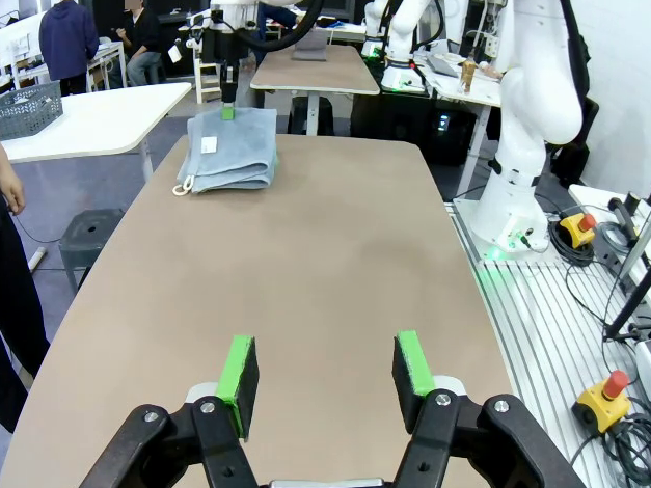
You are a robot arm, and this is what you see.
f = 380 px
The depth of the surface at (411, 274) is 21.7 in.
In this image, the depth of the surface at (448, 47) is roughly 104.1 in.
The estimated depth of the surface at (564, 302) from the camera is 27.9 in.
Judging by eye, the surface at (457, 32) is 98.6 in from the camera.
Between the surface at (320, 289) and the surface at (33, 216), the one lying at greater depth is the surface at (33, 216).
Judging by eye, the surface at (212, 152) is 28.0 in from the camera.
